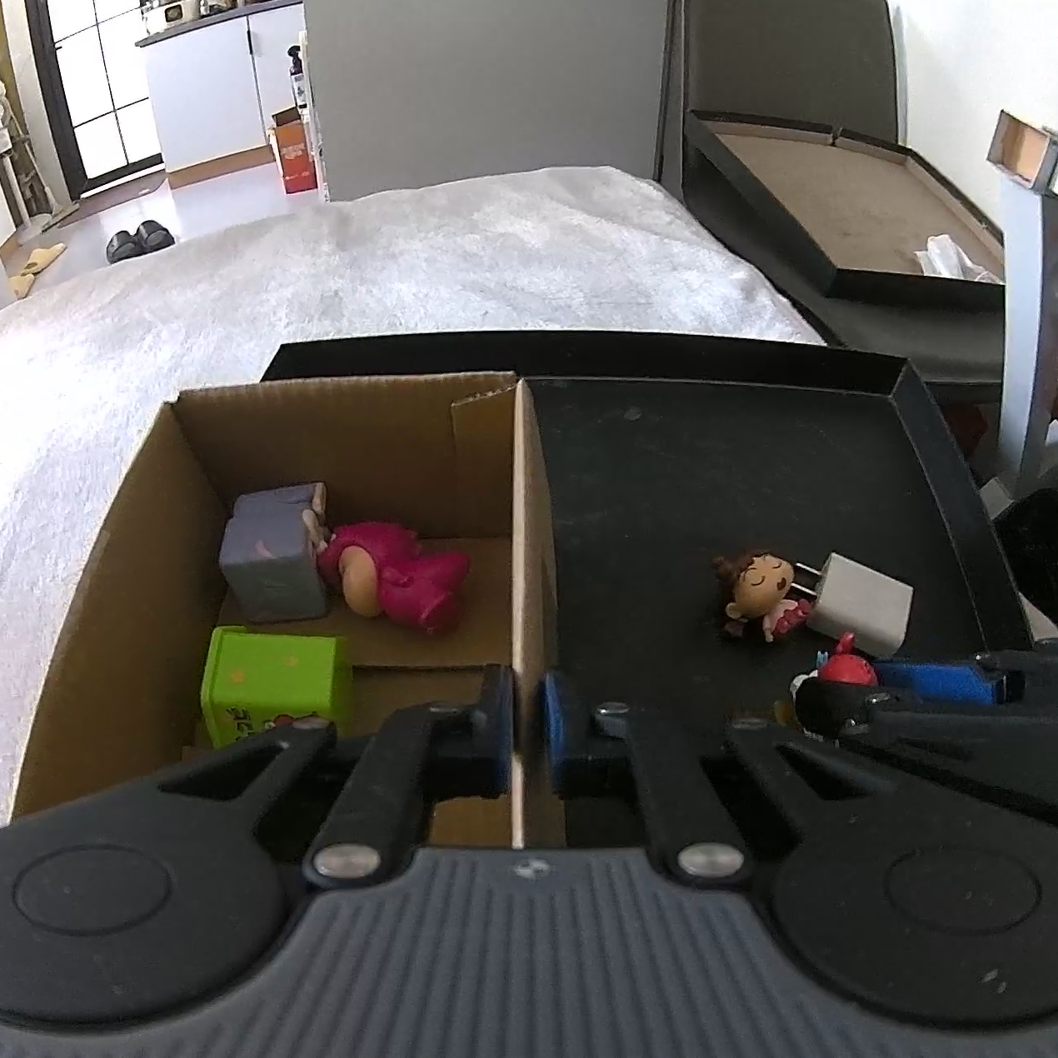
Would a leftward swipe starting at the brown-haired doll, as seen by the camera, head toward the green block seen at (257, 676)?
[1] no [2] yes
2
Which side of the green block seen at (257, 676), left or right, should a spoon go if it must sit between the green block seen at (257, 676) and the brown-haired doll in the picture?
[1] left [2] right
2
